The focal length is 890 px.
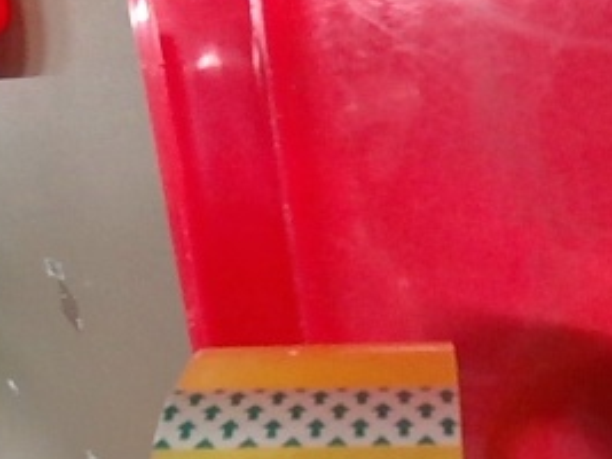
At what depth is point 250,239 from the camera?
276mm

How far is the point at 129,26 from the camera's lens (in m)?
0.356

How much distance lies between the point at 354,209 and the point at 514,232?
6.2cm

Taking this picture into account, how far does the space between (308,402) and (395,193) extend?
0.108 metres

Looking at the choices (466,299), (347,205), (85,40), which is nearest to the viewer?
(466,299)

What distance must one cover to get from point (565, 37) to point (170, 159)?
0.134 metres

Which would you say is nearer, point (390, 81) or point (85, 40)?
point (390, 81)

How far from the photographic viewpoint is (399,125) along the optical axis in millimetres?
220

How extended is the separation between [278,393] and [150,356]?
0.306 m

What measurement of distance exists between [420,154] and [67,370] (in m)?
0.409

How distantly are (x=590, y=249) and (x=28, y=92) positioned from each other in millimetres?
387

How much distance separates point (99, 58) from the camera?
391 mm

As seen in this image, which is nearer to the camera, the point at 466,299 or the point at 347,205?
the point at 466,299

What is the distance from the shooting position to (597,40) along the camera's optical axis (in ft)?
0.537

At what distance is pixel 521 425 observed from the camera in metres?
0.204

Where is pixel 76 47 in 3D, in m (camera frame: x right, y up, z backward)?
(-0.101, 0.080, -0.412)

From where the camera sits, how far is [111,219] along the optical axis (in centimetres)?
42.8

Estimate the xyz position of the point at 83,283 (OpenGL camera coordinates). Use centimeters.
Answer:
(-12.0, -3.0, -49.1)

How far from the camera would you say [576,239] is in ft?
0.582

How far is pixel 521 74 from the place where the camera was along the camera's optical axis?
182 mm

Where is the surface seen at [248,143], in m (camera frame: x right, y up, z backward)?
(-0.017, 0.025, -0.272)

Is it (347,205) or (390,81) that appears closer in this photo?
(390,81)

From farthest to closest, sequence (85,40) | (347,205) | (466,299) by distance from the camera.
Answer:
(85,40) → (347,205) → (466,299)
